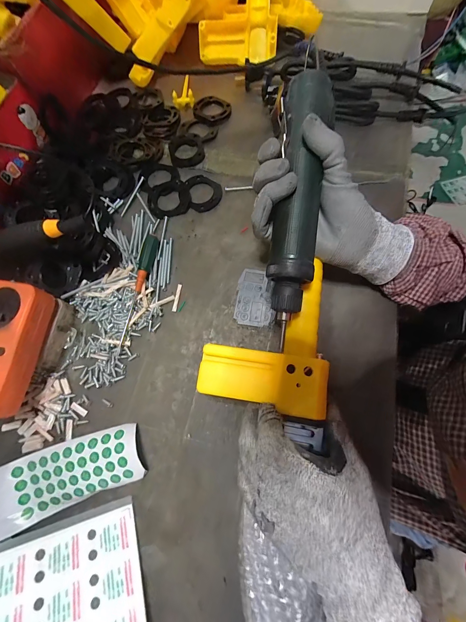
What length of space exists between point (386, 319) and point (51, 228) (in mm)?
352

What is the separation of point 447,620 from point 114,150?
139.0cm

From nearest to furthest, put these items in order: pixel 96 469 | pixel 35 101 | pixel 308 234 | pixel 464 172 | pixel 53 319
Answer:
pixel 308 234 < pixel 96 469 < pixel 53 319 < pixel 35 101 < pixel 464 172

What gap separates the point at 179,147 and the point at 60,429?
0.399 m

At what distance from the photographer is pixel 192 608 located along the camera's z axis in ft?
0.744

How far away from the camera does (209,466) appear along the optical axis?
261 mm

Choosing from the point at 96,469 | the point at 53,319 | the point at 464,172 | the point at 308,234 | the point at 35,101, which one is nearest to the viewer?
the point at 308,234

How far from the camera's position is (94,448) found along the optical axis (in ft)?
0.853

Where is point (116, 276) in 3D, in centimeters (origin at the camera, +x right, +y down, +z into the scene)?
(-14.1, -4.1, 32.3)

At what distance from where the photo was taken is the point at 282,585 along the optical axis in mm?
209

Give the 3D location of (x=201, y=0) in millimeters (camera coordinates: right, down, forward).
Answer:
(-48, -477, 410)

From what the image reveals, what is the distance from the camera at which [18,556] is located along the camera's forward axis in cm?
23.1

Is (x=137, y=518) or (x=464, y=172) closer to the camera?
(x=137, y=518)

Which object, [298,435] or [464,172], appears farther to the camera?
[464,172]

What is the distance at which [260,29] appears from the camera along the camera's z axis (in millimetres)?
412

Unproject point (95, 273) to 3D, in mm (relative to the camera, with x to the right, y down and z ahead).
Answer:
(-170, -47, 330)

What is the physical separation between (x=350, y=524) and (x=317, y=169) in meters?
0.277

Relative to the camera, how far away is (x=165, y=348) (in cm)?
30.3

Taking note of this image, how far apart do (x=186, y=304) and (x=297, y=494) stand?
21.4 cm

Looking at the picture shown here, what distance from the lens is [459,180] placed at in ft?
3.845

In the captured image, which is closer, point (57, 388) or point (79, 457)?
point (79, 457)

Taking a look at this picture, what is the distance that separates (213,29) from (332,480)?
606mm

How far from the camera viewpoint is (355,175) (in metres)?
0.350
